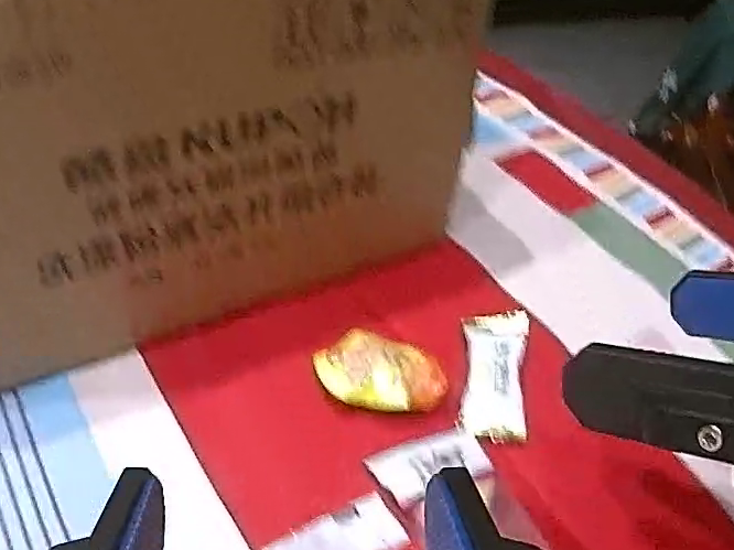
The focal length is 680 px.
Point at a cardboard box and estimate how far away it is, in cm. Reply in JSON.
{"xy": [103, 121], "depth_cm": 18.7}
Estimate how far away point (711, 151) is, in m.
0.50
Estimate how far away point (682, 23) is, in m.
2.87
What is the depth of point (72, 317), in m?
0.23
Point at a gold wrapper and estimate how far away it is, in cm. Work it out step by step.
Position in the image: (366, 370)
Endpoints: (315, 353), (443, 396)
Span in the image = √((443 - 315)² + (396 - 353)²) = 135 px
Physical span ≈ 4.8 cm
Depth = focal length × physical span / span in the image = 680 × 4.8 / 135 = 24.2 cm
